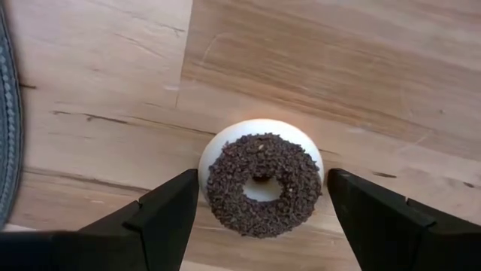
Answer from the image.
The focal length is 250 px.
Teleop here, how wide is the brown donut at [261, 156] so I can set the jaws? (Unit: centimeters)
Answer:
4.3
